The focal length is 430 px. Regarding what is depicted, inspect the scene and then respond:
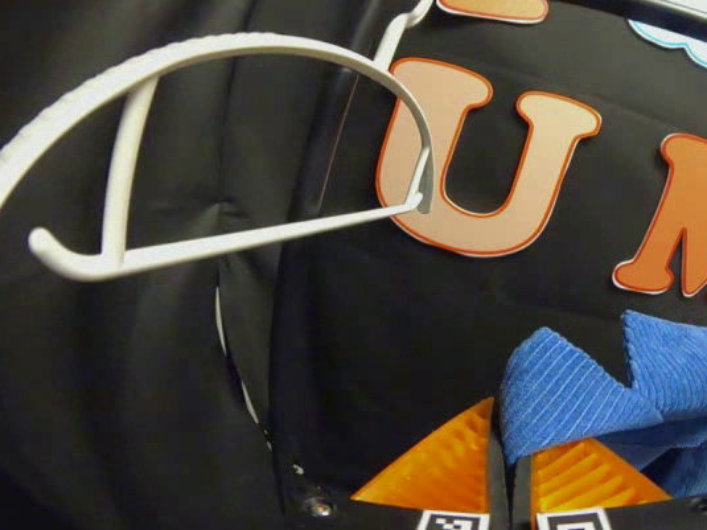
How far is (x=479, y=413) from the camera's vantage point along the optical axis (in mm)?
129

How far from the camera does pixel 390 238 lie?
634 mm

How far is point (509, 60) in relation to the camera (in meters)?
0.490

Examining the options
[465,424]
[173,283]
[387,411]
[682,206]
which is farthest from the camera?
[387,411]

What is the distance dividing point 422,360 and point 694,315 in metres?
0.479

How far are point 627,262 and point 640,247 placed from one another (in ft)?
0.109

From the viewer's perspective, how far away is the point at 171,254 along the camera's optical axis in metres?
0.132

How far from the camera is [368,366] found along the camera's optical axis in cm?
74.5

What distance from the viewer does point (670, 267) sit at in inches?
20.65

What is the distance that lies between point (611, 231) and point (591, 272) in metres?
0.078

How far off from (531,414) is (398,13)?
8.91 inches

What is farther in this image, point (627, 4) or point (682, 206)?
point (682, 206)

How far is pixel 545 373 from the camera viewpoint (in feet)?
0.400

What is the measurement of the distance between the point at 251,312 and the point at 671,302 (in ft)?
2.355

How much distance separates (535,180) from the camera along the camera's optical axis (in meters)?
0.529

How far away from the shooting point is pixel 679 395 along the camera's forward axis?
101mm

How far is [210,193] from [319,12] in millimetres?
356

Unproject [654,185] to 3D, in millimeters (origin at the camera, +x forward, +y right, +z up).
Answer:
(489, 433, 123)

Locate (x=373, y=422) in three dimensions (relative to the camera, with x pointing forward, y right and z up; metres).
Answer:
(0.807, 0.013, -0.357)

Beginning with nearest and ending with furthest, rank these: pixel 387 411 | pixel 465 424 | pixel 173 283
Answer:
1. pixel 465 424
2. pixel 173 283
3. pixel 387 411

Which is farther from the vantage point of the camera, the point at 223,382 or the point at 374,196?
the point at 223,382

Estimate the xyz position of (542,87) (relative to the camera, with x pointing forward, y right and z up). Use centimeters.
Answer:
(48.9, 24.8, 27.8)

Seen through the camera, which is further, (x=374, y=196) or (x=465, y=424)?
(x=374, y=196)
